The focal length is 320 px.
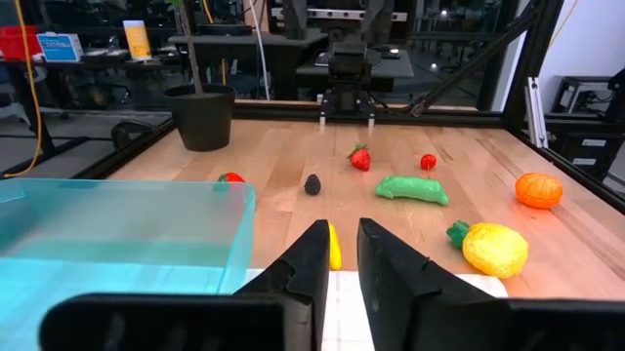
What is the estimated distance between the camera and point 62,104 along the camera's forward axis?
335.7 cm

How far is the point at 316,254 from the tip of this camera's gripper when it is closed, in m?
0.034

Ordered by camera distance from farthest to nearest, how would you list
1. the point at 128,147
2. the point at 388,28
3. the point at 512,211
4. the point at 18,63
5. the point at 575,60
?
the point at 575,60, the point at 18,63, the point at 128,147, the point at 512,211, the point at 388,28

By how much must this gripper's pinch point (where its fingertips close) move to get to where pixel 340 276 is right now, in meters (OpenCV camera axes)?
(0.013, 0.072, 0.184)

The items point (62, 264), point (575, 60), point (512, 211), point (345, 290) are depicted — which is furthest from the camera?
point (575, 60)

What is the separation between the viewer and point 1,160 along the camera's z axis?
2.536 m

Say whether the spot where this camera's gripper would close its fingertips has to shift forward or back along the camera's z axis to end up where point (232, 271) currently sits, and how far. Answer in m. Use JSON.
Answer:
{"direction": "forward", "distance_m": 0.134}

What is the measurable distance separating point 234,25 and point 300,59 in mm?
269

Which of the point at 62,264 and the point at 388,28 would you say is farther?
the point at 388,28

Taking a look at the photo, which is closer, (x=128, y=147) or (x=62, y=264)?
(x=62, y=264)

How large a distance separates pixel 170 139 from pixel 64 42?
1852 millimetres

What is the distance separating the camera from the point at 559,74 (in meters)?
3.310

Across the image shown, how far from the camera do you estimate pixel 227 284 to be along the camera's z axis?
22.5 cm

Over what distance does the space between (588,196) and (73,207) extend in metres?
0.656

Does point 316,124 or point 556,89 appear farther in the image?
point 556,89

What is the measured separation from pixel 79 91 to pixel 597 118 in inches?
166.65

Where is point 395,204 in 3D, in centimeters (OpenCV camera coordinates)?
(10.6, 3.4, 42.0)

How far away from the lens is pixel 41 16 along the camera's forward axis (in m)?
3.224

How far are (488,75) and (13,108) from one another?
5.030 meters

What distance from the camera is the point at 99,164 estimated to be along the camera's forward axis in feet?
1.550

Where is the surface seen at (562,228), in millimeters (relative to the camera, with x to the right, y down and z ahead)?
(299, 60, 378)

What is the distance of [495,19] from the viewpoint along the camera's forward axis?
11.590ft

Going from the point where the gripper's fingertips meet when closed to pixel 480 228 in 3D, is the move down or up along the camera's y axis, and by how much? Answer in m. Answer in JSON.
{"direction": "down", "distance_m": 0.030}

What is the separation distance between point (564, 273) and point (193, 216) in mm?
378

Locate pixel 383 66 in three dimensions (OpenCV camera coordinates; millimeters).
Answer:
(235, -388, 1090)

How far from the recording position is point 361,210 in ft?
1.336

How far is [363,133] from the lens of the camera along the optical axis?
66.8 centimetres
